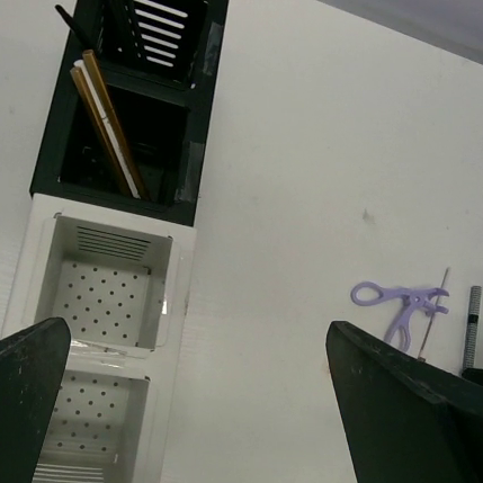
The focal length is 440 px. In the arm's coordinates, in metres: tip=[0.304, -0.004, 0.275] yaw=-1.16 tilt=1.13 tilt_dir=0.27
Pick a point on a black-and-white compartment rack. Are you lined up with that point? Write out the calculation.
Black-and-white compartment rack: at (179, 242)
Going straight down, the gripper lands at: (145, 349)
Error right in the image ≈ 0.019 m
Error up in the image ≈ 0.069 m
Image right, in the arm's axes = (cos(yaw), sin(yaw)) = (cos(-1.16), sin(-1.16)) = (0.399, -0.917)
Image up, in the arm's axes = (-sin(yaw), cos(yaw)) = (0.917, 0.399)
Move = error right × image right + error up × image up = 0.019 × (0.399, -0.917) + 0.069 × (0.917, 0.399) = (0.071, 0.010) m
Target = tip + move = (0.304, -0.004) + (0.071, 0.010) = (0.375, 0.006) m
Length of the move = √(0.071² + 0.010²) = 0.072 m
Lined up (within 0.02 m)? 0.072 ≥ 0.02, so no
